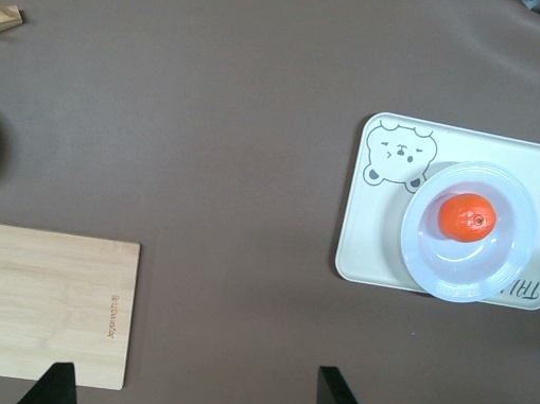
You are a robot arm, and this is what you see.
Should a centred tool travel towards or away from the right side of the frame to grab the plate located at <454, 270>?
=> towards
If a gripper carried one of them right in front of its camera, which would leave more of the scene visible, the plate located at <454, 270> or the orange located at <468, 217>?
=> the orange
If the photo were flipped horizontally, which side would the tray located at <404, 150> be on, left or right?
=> left
